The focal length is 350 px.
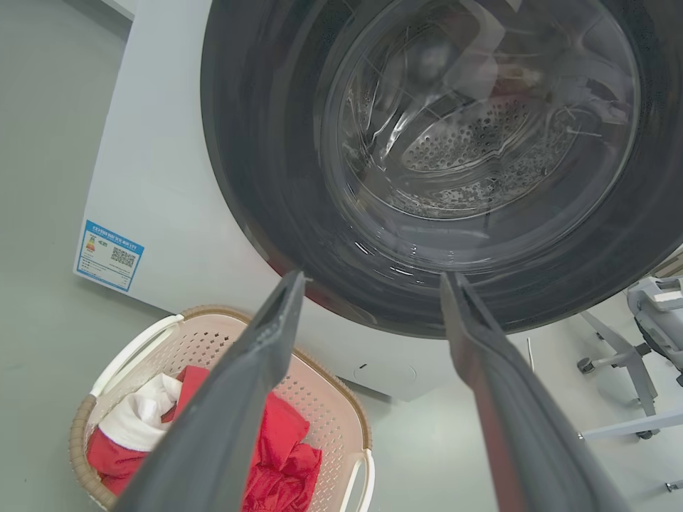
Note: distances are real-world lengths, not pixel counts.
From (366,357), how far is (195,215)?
0.330 meters

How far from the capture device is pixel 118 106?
319 millimetres

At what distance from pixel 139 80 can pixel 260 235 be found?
0.164 meters

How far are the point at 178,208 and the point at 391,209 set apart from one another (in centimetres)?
23.4

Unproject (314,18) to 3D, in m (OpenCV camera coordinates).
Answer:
(-0.019, -0.169, 0.251)

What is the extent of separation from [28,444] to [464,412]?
83.8cm

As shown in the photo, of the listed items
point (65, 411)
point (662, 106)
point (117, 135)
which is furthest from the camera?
point (65, 411)

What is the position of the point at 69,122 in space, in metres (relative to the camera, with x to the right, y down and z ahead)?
(-0.514, -0.253, 0.682)

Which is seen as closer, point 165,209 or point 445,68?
point 445,68

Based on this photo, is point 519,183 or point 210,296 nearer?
point 519,183

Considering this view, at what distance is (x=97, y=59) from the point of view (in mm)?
833

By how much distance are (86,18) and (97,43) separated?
0.073 metres

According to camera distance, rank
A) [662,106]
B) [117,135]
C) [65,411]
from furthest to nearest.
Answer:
[65,411] → [117,135] → [662,106]

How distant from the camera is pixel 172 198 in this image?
0.375m

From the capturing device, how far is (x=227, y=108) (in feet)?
0.940

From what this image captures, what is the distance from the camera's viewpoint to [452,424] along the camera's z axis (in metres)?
0.800

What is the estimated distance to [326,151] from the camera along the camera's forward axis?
34.3 cm

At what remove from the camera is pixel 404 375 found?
1.915ft

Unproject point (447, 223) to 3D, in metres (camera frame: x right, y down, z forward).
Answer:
(0.131, -0.040, 0.419)

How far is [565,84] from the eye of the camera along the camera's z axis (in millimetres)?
296

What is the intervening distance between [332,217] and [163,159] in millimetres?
172

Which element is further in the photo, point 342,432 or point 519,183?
point 342,432

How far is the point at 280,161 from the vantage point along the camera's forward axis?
12.77 inches
